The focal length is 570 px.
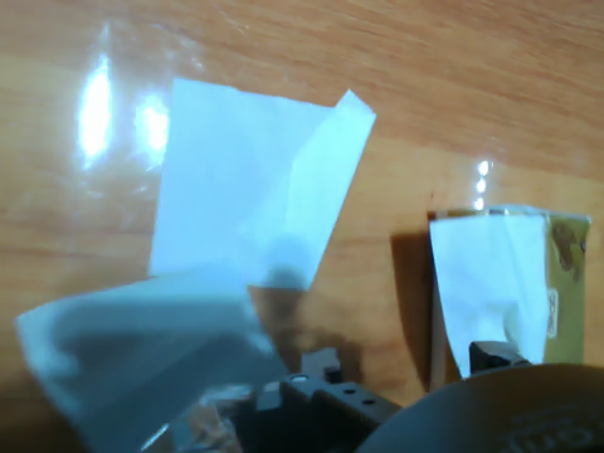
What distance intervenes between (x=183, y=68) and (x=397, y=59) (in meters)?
0.141

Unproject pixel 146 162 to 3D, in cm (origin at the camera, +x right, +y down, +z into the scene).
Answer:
(-9.0, -3.7, 33.2)

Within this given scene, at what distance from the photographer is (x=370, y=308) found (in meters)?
0.377

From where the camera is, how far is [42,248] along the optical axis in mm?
316

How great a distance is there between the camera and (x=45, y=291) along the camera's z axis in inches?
12.45

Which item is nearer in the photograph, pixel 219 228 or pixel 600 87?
pixel 219 228

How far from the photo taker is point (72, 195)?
0.320 metres

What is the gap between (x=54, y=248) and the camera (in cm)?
31.8

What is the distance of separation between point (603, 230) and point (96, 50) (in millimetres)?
377

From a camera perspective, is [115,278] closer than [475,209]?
Yes

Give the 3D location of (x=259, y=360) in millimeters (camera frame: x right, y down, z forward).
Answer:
(-26, 83, 352)

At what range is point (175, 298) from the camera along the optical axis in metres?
0.336

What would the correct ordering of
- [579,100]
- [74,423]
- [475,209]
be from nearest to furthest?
[74,423] < [475,209] < [579,100]

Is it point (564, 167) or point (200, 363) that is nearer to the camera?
point (200, 363)

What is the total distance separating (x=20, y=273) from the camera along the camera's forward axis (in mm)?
313

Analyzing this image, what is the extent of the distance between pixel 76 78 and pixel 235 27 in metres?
0.098

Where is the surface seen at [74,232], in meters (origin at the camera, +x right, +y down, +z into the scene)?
(-0.127, 0.003, 0.321)

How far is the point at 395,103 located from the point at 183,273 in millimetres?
178

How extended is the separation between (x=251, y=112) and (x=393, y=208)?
0.372 feet

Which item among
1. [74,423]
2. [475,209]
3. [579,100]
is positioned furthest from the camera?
[579,100]

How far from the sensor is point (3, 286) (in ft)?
1.017

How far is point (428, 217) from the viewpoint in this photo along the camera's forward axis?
1.278ft

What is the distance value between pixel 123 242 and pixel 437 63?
237 millimetres
